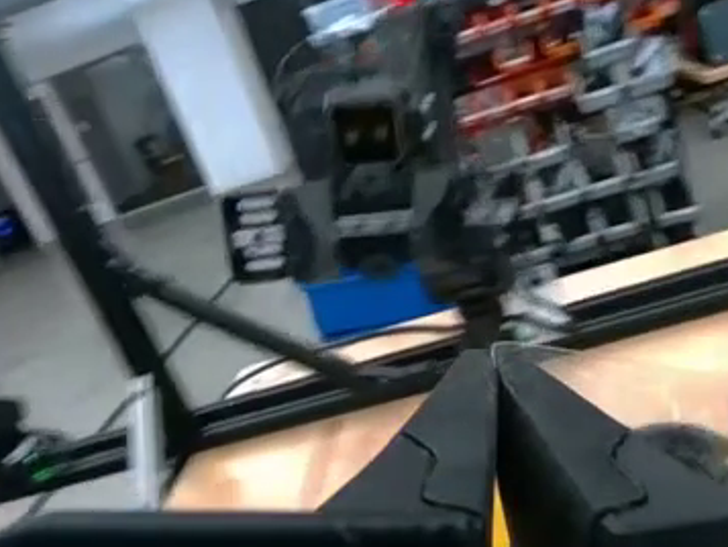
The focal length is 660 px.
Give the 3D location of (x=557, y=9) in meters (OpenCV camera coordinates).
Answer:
(0.617, -0.838, 2.030)

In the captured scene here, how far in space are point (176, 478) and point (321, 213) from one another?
46.5 centimetres

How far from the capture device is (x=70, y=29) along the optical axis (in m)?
5.229

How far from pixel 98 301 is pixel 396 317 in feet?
6.002

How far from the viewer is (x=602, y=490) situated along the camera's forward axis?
0.060 m

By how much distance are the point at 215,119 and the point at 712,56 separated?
13.572 feet

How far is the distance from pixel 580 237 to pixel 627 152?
33.9cm

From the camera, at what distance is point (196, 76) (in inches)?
208.13

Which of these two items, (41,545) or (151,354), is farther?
(151,354)

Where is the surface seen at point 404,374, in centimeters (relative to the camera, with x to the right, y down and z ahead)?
(4.5, 10.7, 70.3)

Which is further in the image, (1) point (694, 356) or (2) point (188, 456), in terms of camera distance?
(2) point (188, 456)

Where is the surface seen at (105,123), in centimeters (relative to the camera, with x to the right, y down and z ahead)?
(-202.7, -118.5, 536.8)

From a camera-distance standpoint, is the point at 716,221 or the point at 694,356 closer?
the point at 694,356

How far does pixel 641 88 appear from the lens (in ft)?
6.734

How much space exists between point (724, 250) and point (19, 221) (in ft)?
18.721

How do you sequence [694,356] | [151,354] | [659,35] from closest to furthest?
[694,356]
[151,354]
[659,35]

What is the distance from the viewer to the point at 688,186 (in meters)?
2.205

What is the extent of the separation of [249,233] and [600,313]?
42.9cm

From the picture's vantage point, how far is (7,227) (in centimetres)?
553.4

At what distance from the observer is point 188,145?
5438mm

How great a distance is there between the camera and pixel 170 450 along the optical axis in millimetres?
748

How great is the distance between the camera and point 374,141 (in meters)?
0.408

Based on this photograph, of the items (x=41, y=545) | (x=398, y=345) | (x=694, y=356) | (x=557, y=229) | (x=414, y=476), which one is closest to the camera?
(x=41, y=545)
